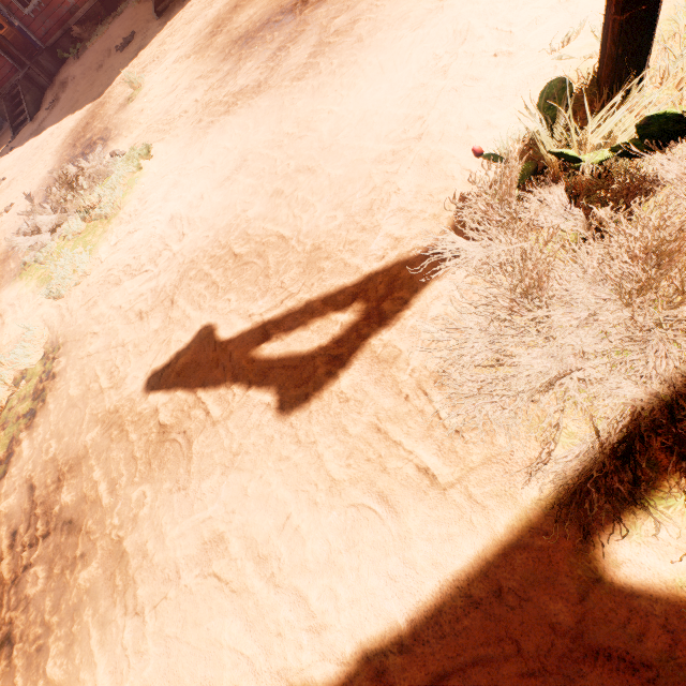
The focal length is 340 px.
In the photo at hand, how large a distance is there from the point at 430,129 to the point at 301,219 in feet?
3.58

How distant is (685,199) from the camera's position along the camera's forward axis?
111cm

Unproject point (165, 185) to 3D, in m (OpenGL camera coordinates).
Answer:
(-2.14, 1.90, -4.14)

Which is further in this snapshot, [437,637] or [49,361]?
[49,361]

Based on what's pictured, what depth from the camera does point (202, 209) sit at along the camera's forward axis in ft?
11.4

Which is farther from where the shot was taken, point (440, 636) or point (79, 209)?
point (79, 209)

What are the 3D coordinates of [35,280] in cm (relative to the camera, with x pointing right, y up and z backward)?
(-429, 88, -479)

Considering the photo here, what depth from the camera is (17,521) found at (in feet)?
8.68

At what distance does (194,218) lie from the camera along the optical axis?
3441mm

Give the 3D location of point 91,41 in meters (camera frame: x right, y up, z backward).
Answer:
(-8.75, 10.51, -11.95)

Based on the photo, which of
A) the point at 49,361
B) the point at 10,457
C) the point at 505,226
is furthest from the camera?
the point at 49,361

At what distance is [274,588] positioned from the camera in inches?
60.4

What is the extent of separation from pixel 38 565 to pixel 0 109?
22.5 m

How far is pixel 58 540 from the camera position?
7.68 ft

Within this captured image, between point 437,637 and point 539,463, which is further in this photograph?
point 437,637

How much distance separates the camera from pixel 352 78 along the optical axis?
3193mm

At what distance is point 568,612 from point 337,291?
5.73 ft

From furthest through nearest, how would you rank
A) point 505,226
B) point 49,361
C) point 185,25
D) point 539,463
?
point 185,25 > point 49,361 > point 505,226 > point 539,463

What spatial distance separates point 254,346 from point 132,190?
3859 millimetres

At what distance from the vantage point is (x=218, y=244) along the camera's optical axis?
10.0 ft

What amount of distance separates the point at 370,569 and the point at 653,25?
8.72 ft

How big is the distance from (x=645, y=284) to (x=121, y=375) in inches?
132

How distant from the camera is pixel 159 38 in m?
8.23
